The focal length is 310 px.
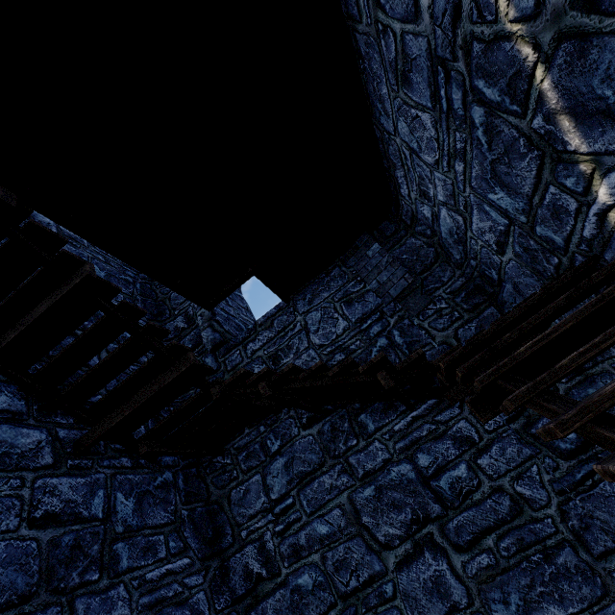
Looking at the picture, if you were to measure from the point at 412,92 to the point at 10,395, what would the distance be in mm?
6012

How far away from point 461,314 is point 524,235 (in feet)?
6.05

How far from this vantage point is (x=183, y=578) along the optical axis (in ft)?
13.9

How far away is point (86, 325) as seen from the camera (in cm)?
574

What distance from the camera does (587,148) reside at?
2.12m

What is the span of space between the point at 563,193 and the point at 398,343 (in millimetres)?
3103

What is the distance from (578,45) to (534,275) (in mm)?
2425

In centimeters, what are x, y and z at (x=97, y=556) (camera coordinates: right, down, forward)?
(-244, 289, 357)

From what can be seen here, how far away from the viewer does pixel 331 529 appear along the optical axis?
4.46 meters

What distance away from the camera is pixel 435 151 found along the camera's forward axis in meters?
3.68

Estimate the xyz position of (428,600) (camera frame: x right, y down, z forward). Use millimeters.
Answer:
(1465, 3553, 3734)

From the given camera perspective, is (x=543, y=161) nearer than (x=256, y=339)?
Yes

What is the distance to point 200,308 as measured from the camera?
7.14 m

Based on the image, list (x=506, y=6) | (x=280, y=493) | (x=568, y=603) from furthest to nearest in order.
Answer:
(x=280, y=493) → (x=568, y=603) → (x=506, y=6)

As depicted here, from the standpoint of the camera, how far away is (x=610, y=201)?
2225 mm

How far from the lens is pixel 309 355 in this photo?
5.76 m

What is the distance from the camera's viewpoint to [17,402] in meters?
3.91

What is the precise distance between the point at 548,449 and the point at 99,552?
5563mm

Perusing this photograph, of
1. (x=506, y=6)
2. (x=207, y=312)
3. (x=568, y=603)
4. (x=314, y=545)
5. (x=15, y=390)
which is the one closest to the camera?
(x=506, y=6)

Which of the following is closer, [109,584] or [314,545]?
[109,584]

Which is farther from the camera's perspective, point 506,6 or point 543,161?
point 543,161

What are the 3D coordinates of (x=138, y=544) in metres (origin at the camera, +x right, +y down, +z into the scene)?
(-2.21, 3.11, 4.04)

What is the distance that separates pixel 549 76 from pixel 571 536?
179 inches
